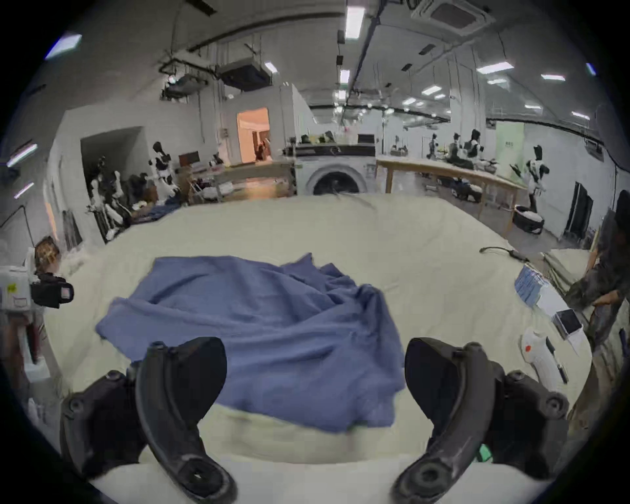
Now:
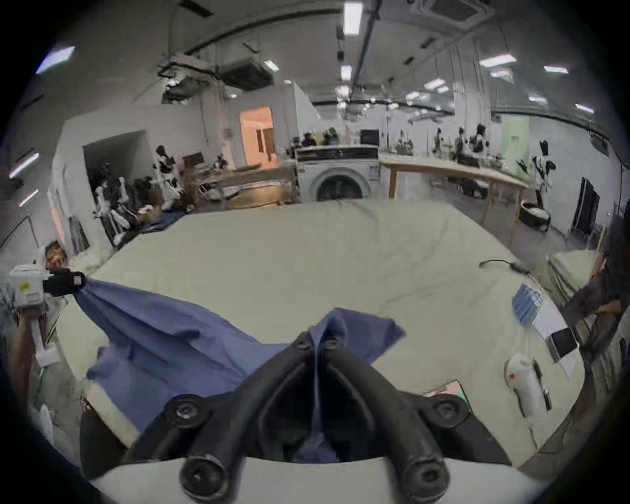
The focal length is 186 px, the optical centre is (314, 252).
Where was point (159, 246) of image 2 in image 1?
[153, 234]
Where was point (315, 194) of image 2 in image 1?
[312, 191]
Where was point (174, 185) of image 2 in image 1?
[169, 182]
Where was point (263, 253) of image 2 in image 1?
[263, 237]
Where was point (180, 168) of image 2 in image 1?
[176, 166]
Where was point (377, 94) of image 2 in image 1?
[374, 100]
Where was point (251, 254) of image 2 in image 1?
[251, 238]
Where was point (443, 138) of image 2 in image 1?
[437, 143]
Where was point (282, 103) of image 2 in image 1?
[279, 105]
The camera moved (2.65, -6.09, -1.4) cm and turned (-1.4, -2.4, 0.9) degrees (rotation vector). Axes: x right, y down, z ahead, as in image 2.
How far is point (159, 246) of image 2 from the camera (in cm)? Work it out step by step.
Match in image 1: (153, 234)
Lens distortion: too large to triangulate
Estimated depth ≈ 70.8 cm
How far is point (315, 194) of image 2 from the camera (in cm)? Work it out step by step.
Match in image 1: (312, 191)
Lens distortion: small
Without the rotation = (312, 191) rotated by (1.4, 2.4, -0.9) degrees = (319, 186)
Shift in y = 186 - 194 = -8 px, too small to triangulate
Estimated depth ≈ 135.6 cm
